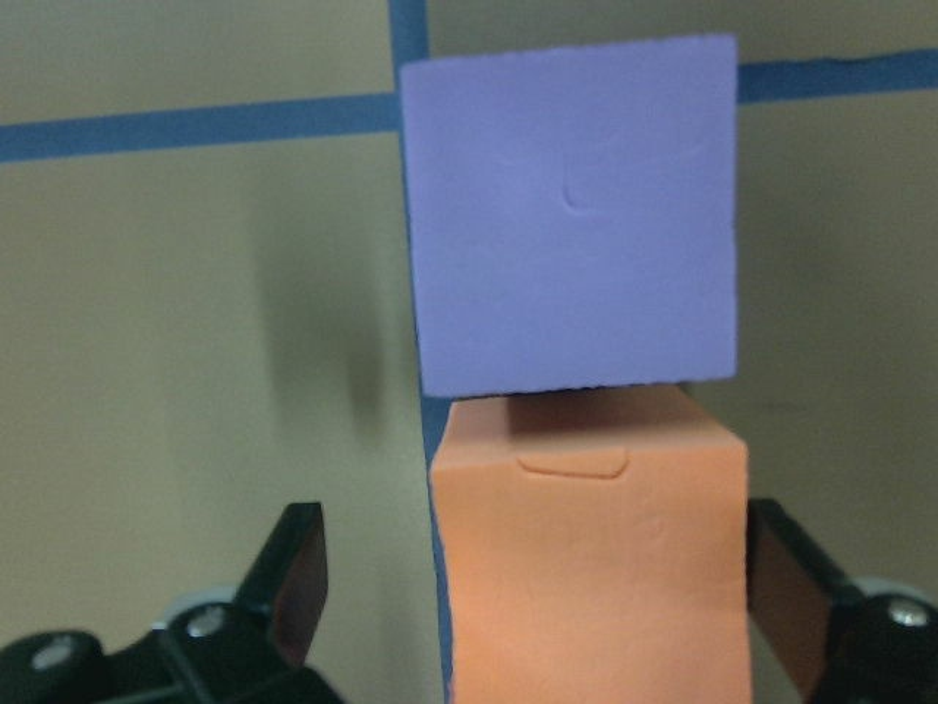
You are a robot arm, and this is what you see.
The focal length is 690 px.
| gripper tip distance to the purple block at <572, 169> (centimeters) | 7.9 |
